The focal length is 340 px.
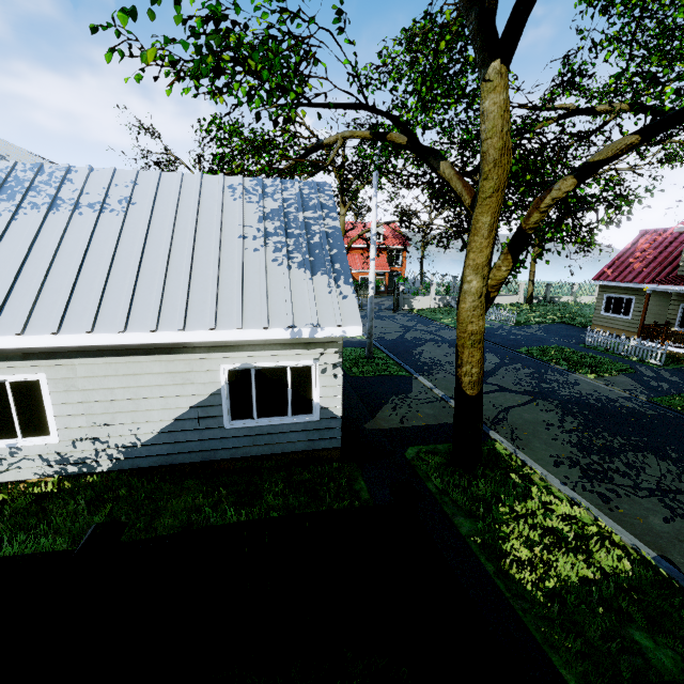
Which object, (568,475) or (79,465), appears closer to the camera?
(79,465)

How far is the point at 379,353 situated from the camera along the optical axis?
57.2 feet

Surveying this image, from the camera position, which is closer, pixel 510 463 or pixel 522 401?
pixel 510 463

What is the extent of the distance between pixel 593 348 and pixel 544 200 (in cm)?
1647

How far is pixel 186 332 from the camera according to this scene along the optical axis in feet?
20.1

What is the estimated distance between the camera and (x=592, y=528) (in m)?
6.21

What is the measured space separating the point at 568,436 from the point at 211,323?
32.0 feet

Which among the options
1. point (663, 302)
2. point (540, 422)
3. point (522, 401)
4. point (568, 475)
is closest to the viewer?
point (568, 475)

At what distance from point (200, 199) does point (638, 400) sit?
15.5 m

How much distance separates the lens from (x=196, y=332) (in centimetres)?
615

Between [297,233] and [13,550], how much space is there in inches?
290

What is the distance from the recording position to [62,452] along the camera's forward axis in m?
6.60

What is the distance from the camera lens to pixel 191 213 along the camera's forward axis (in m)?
7.79

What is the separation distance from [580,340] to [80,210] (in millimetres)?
23889

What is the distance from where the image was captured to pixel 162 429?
6898 mm

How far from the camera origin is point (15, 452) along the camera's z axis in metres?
6.41

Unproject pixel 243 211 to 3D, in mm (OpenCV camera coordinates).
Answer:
(-2344, -3104, 8109)

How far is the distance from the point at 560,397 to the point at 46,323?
14.6 metres

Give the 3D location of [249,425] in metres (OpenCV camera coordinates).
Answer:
(-1.97, 1.79, 7.28)

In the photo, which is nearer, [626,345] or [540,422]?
[540,422]

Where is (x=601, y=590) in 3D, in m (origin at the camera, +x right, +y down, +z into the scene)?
(3.79, 3.64, 5.00)

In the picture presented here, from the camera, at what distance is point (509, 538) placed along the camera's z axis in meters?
5.89

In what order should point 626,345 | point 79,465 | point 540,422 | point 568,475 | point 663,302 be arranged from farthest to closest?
point 663,302 > point 626,345 > point 540,422 > point 568,475 > point 79,465
